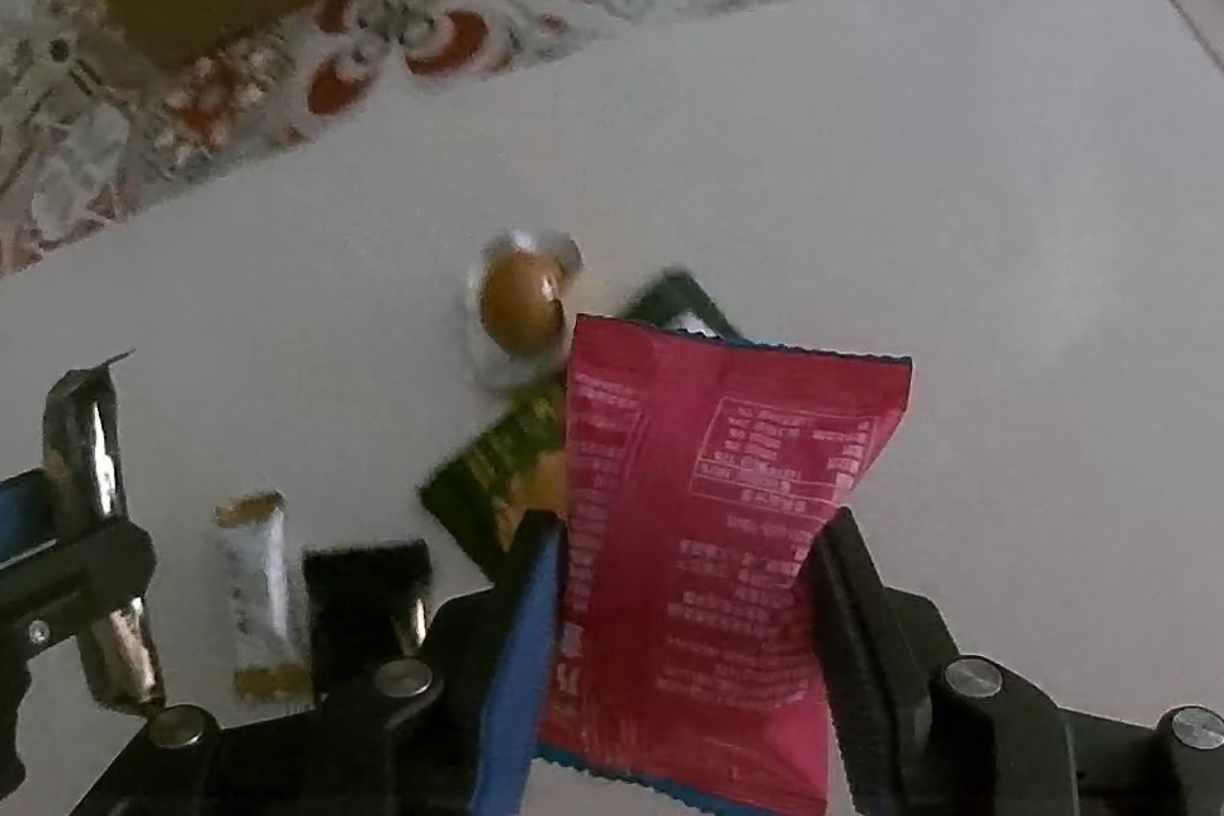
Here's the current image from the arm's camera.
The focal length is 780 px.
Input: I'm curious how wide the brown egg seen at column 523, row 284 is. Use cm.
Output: around 2.3 cm
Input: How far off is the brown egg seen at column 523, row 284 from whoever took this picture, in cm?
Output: around 20.0 cm
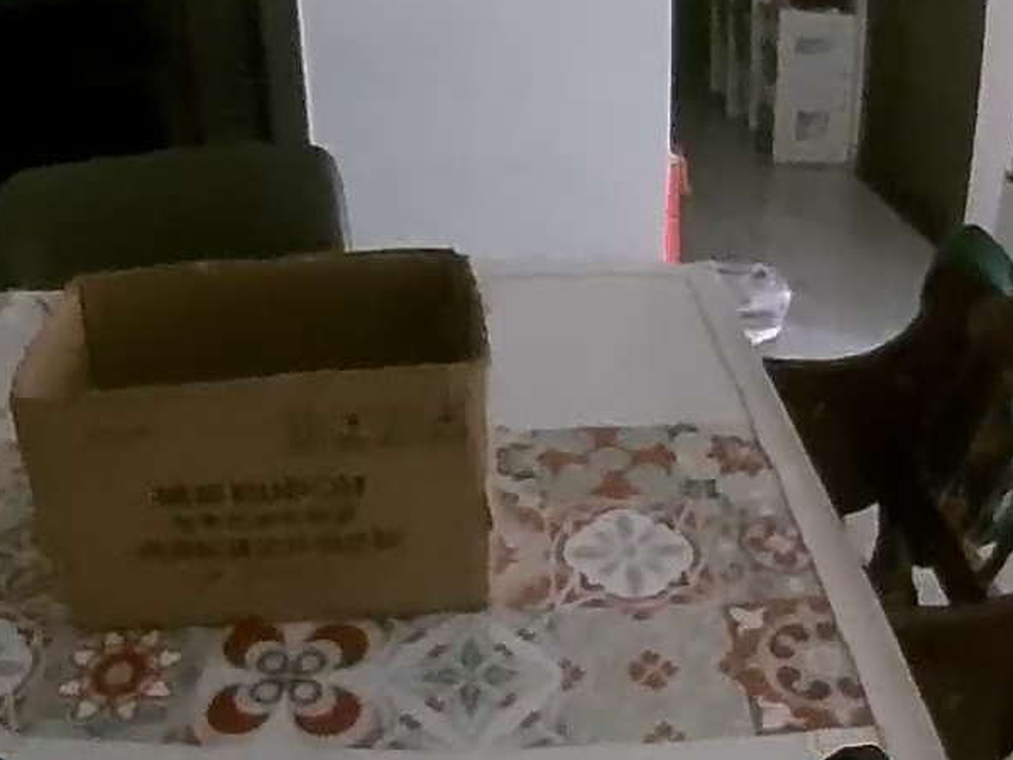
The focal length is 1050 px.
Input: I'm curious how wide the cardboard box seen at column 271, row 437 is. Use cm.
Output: around 22.4 cm
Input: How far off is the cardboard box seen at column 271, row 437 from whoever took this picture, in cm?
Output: around 48.0 cm
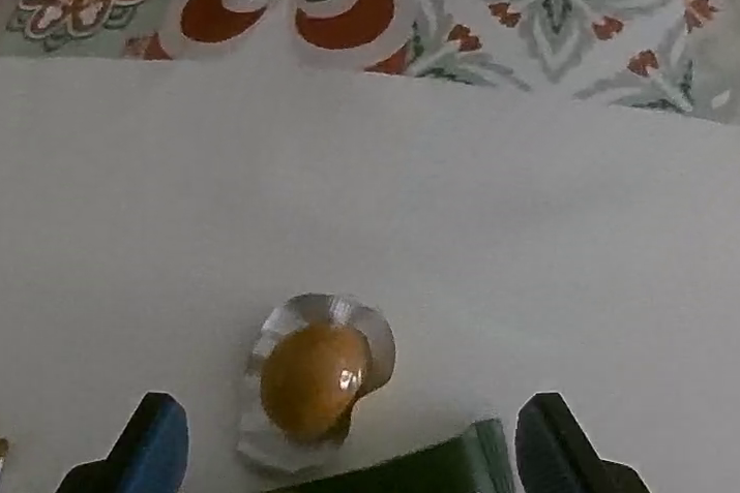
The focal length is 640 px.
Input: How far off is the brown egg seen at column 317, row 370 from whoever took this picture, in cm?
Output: around 14.0 cm
